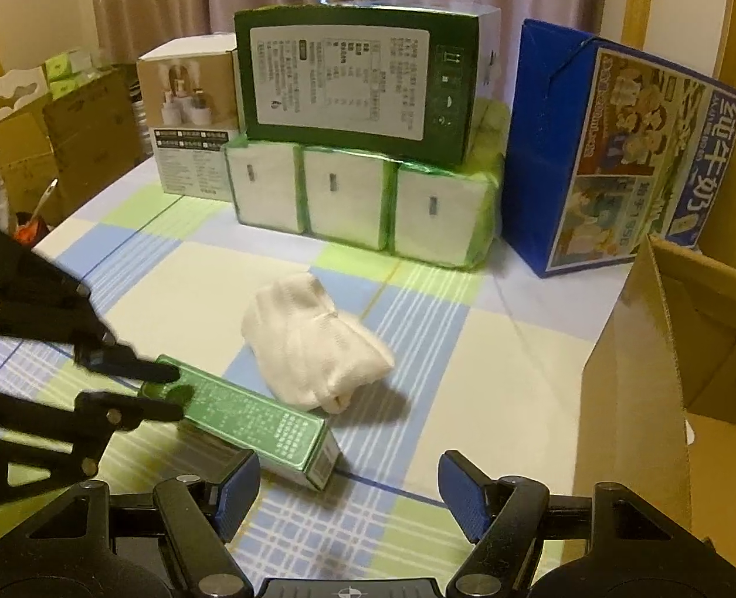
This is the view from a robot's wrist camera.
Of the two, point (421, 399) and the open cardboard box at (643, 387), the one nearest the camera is the open cardboard box at (643, 387).
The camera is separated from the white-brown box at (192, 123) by 16.7 inches.
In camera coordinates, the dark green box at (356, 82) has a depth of 12.5 inches.
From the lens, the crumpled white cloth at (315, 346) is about 9.9 inches away.
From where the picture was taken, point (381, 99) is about 12.7 inches away.
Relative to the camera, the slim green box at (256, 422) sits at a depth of 8.5 inches.
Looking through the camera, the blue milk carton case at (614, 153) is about 12.6 inches away.
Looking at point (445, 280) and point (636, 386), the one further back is point (445, 280).
